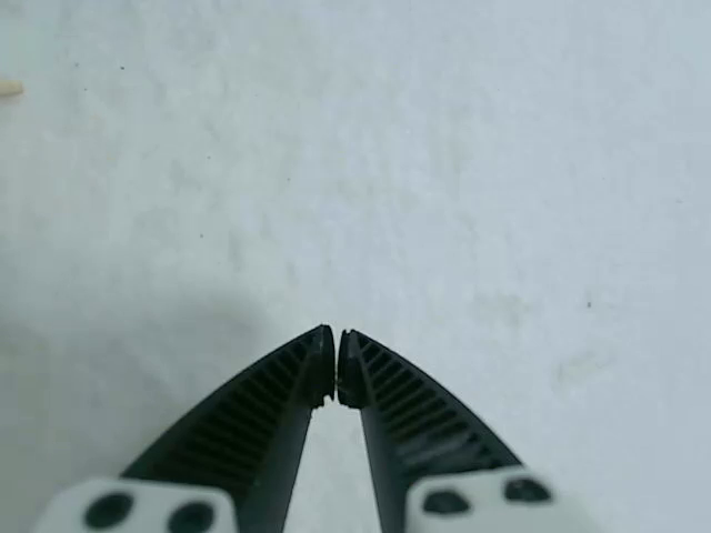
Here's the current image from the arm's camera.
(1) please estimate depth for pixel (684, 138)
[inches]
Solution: Roughly 10.6 inches from the viewpoint.
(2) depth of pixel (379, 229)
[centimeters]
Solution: Roughly 19.5 centimeters from the viewpoint.
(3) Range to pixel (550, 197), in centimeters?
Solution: Its depth is about 23.3 centimeters.
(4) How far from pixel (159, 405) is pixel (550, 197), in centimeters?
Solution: approx 18.4 centimeters
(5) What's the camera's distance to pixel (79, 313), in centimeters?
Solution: That's 15.2 centimeters.
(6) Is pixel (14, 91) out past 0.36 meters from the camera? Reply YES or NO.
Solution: NO
